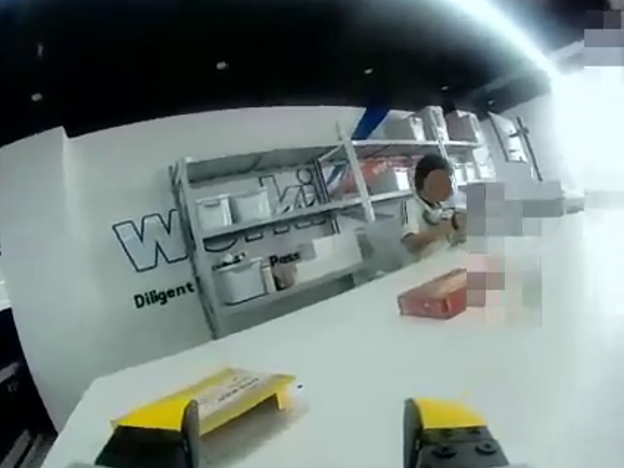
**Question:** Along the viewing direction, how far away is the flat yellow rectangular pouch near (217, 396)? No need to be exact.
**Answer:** approx. 0.4 m

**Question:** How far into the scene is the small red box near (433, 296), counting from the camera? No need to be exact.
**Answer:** approx. 0.6 m

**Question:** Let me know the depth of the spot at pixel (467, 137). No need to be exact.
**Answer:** approx. 4.1 m

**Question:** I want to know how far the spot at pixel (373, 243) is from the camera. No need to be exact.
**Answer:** approx. 2.4 m

